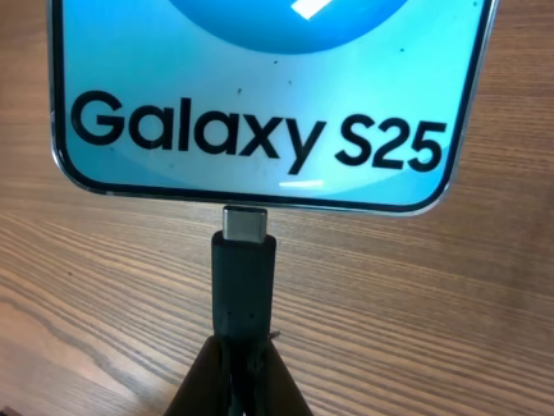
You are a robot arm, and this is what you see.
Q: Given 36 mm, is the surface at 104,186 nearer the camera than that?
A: No
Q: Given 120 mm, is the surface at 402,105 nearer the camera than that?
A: Yes
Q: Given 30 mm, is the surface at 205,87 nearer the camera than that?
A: No
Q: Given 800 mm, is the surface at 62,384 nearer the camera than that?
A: Yes
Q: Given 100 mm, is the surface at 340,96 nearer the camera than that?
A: Yes
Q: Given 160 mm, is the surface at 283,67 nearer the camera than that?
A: Yes
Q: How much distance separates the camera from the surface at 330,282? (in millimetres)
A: Roughly 342 mm
